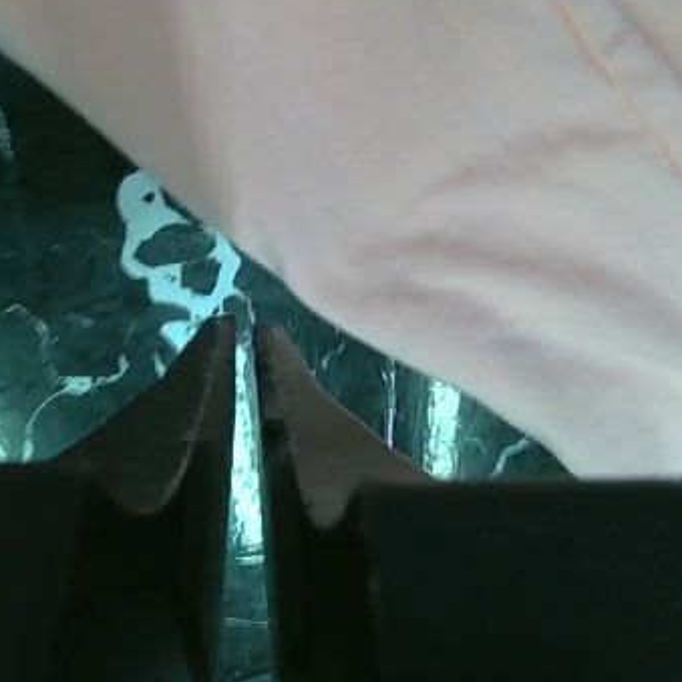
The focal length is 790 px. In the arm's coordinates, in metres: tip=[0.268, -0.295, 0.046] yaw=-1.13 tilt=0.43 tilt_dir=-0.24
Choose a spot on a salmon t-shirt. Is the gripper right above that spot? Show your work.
Salmon t-shirt: at (503, 39)
Spot straight below the gripper: (204, 248)
Error right in the image: about 0.064 m
Error up in the image: about 0.045 m
Image right, in the arm's axes = (cos(yaw), sin(yaw)) = (cos(-1.13), sin(-1.13)) = (0.427, -0.904)
Image up, in the arm's axes = (-sin(yaw), cos(yaw)) = (0.904, 0.427)
Move = error right * image right + error up * image up = 0.064 * (0.427, -0.904) + 0.045 * (0.904, 0.427) = (0.068, -0.039) m
New position = tip + move = (0.268, -0.295) + (0.068, -0.039) = (0.336, -0.334) m
Length of the move = sqrt(0.068^2 + (-0.039)^2) = 0.078 m
Lined up (within 0.02 m)? 0.078 >= 0.02, so no
